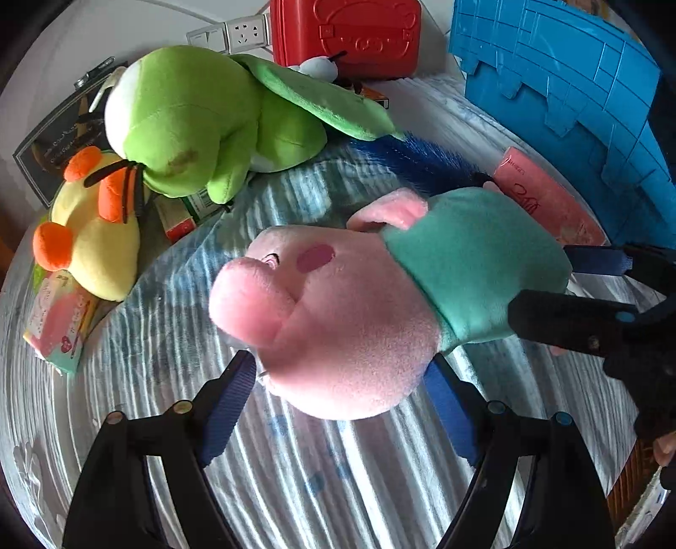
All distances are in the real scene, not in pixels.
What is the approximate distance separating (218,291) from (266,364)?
3.4 centimetres

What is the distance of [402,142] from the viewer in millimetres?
226

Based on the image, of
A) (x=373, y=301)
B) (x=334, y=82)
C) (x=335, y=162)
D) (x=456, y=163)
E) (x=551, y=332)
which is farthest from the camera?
(x=334, y=82)

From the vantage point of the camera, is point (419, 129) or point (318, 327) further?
point (419, 129)

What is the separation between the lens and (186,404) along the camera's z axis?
6.7 centimetres

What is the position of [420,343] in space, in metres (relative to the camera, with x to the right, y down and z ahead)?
(0.032, 0.022, 0.094)

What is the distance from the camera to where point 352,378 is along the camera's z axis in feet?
0.29

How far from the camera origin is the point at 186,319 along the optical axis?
0.16 metres

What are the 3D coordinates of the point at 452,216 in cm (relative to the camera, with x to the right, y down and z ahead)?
(5.1, -3.0, 10.3)

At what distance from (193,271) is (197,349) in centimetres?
6.3

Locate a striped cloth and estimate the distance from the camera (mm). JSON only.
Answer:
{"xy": [295, 464], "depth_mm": 118}

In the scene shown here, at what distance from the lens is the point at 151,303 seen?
0.540 ft

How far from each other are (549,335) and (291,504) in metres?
0.15

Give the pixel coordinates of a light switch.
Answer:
[207,38]

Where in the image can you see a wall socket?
(247, 33)

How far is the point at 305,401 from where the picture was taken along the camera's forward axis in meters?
0.09

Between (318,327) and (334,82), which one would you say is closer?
(318,327)

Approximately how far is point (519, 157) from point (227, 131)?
0.746 ft

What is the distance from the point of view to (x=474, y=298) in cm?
9.4

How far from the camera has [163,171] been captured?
0.12 meters
